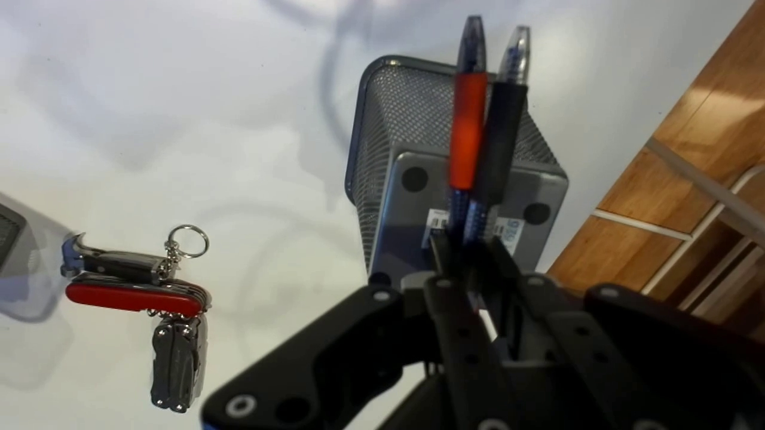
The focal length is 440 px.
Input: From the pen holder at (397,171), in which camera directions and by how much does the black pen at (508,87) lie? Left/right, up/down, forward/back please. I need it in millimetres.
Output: 35 right / 24 up / 20 back
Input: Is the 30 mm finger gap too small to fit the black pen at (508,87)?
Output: no
